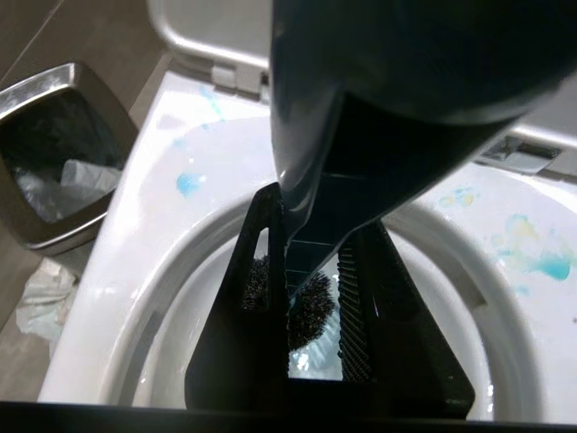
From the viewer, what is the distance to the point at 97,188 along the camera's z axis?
1.780 ft

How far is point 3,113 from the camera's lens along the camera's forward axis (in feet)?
1.502

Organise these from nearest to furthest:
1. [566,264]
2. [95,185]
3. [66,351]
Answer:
[66,351] < [566,264] < [95,185]

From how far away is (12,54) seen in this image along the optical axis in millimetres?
505

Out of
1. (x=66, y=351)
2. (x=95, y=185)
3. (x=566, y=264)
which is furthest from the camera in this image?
(x=95, y=185)

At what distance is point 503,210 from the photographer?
0.305 metres

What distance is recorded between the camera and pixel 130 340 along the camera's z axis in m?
0.260

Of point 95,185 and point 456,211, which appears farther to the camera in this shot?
point 95,185

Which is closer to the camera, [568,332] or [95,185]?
[568,332]

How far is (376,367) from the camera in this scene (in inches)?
2.82

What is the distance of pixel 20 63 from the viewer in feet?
1.713

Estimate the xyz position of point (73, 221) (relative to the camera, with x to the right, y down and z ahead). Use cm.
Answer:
(-23.5, 0.5, 41.0)

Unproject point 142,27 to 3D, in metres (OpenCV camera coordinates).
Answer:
(-0.302, -0.388, 0.776)

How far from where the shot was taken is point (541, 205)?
308 mm

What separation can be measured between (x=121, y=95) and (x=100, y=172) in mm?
271

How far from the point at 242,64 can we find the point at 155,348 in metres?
0.238

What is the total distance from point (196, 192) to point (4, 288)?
53.8cm

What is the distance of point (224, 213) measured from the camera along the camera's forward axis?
296mm

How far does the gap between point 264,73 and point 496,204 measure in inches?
8.17

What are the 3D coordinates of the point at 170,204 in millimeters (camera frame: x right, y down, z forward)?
(-91, -10, 291)

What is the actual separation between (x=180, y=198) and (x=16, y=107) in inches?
13.14

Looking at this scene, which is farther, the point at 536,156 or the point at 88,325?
the point at 536,156

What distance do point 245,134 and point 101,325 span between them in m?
0.179
